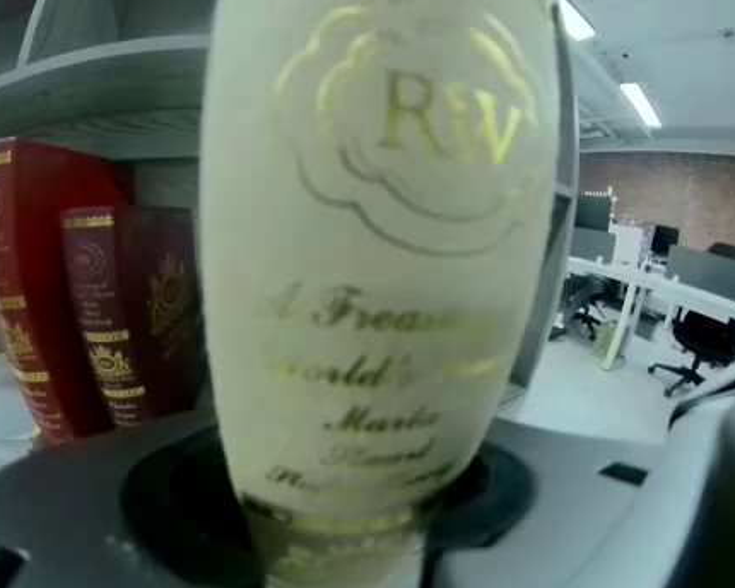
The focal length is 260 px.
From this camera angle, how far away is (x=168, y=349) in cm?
19.1

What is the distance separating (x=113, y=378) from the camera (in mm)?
131

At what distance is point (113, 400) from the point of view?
0.13m

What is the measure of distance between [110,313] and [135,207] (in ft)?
0.26

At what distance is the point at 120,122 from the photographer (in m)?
0.16

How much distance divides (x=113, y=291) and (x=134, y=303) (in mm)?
22

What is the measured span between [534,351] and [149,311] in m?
0.45

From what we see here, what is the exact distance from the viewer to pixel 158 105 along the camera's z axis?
163 millimetres

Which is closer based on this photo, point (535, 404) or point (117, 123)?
point (117, 123)

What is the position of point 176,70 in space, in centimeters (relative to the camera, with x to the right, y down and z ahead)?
(-13.6, -16.5, 11.9)

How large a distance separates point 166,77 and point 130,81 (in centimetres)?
3.2

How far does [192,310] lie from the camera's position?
0.26 meters

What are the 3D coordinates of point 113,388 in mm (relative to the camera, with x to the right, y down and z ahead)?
(-183, 76, 133)

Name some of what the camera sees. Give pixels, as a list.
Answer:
- book [376,231]

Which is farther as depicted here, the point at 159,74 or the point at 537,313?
the point at 537,313

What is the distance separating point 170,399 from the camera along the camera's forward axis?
18.7cm

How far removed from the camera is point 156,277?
171 millimetres

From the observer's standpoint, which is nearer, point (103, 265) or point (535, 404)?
point (103, 265)
